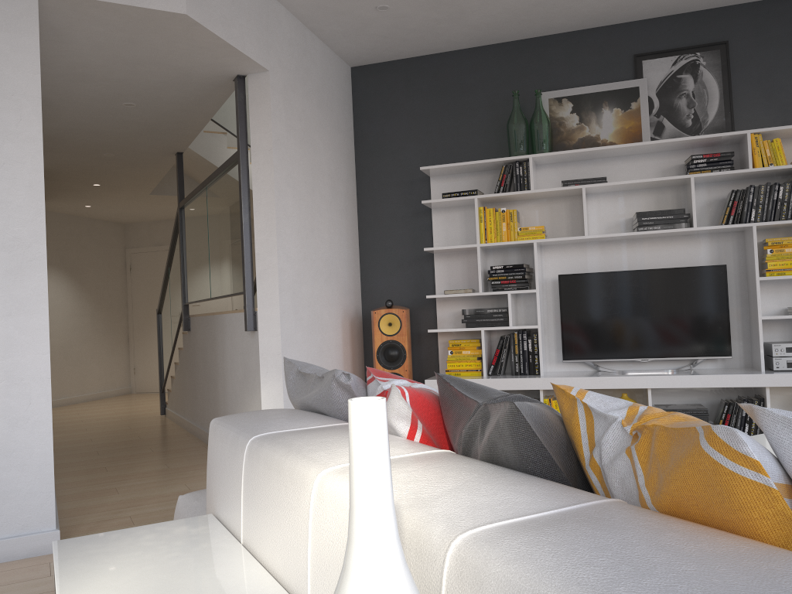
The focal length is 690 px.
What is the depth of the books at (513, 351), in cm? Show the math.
Endpoints: (513, 333), (513, 375)
Real size ≈ 30.5 cm
Size in pixels = 375 − 333 = 42 px
Distance from the camera = focal length × real size / size in pixels = 690 × 30.5 / 42 = 501.1 cm
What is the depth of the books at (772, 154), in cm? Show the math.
Endpoints: (768, 140), (775, 166)
Real size ≈ 17.4 cm
Size in pixels = √((775 − 768)² + (166 − 140)²) = 27 px
Distance from the camera = focal length × real size / size in pixels = 690 × 17.4 / 27 = 444.7 cm
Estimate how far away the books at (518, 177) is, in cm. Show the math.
Endpoints: (518, 161), (518, 191)
Real size ≈ 22.0 cm
Size in pixels = 191 − 161 = 30 px
Distance from the camera = focal length × real size / size in pixels = 690 × 22.0 / 30 = 506.0 cm
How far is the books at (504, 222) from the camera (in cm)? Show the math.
Endpoints: (504, 207), (505, 241)
Real size ≈ 24.9 cm
Size in pixels = √((505 − 504)² + (241 − 207)²) = 34 px
Distance from the camera = focal length × real size / size in pixels = 690 × 24.9 / 34 = 505.3 cm
